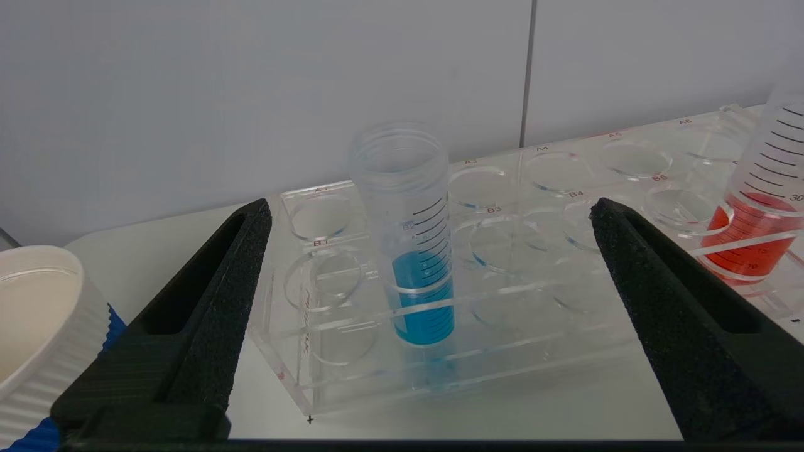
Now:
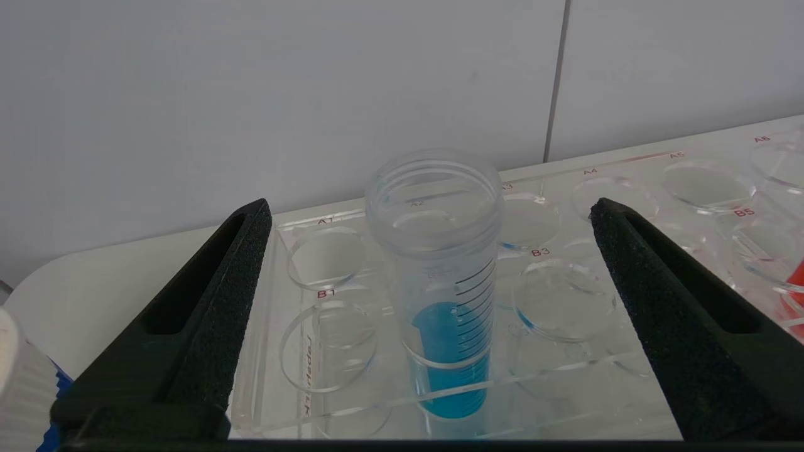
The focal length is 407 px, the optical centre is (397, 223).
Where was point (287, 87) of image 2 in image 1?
[288, 75]
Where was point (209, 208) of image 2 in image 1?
[220, 179]
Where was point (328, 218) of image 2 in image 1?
[323, 188]
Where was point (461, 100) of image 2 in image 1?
[434, 87]
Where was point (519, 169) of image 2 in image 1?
[485, 147]
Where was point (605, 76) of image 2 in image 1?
[554, 67]
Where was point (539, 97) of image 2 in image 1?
[500, 85]
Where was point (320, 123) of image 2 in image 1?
[315, 105]
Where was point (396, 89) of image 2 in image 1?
[379, 77]
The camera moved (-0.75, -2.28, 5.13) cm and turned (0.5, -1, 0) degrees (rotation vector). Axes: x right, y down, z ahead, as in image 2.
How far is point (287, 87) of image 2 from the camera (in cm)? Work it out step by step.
Match in image 1: (288, 75)
Lens distortion: small
Corrected for the turn = (288, 75) rotated by (-0.5, 1, 0) degrees = (296, 80)
Parallax in x = 296 − 287 = 9 px, too small to triangulate
Depth by eye ≈ 23.8 cm
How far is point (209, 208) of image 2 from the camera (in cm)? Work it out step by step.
Match in image 1: (220, 179)
Lens distortion: small
Corrected for the turn = (220, 179) rotated by (-0.5, 1, 0) degrees = (229, 183)
Parallax in y = 183 − 208 = -25 px
Pixels from centre = 183 − 223 = -40 px
Depth = (focal length × move down − pixels from centre × move ahead) / parallax = (407 × (-2.28) − (-40) × 5.13) / (-25) = (-927.96 − (-205.2)) / (-25) = -722.76 / (-25) = 28.9 cm
